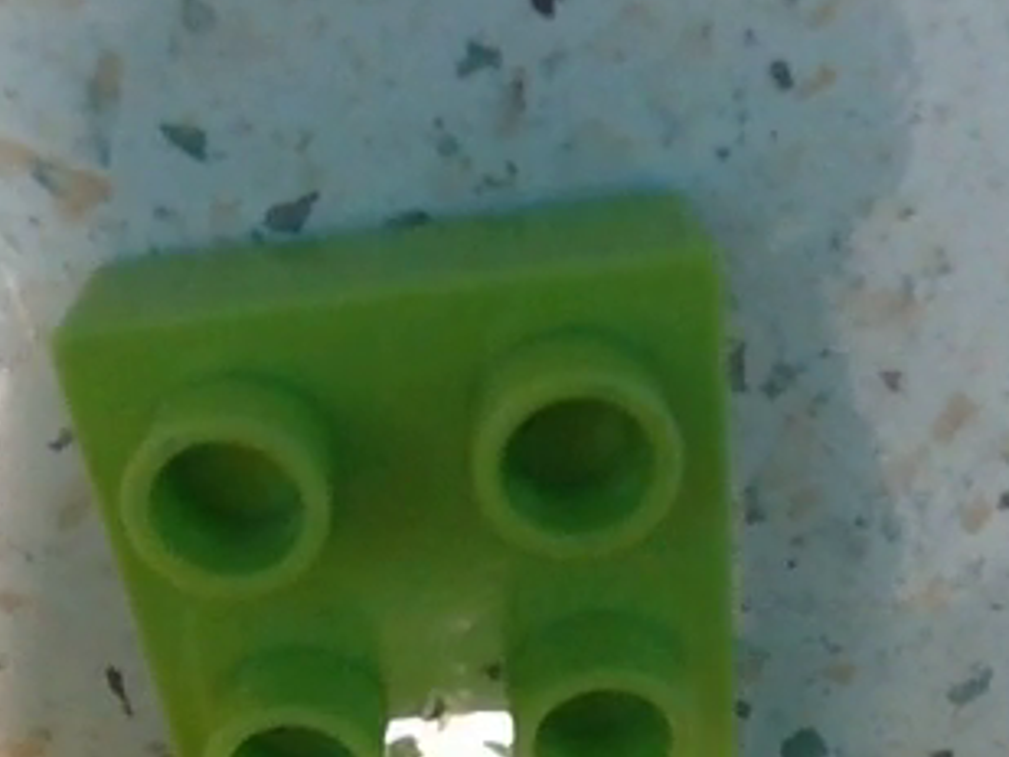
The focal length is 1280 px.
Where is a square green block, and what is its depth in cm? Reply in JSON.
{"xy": [406, 468], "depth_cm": 6.3}
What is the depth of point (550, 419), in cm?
6.1
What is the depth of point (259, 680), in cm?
6.6
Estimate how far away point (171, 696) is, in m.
0.069
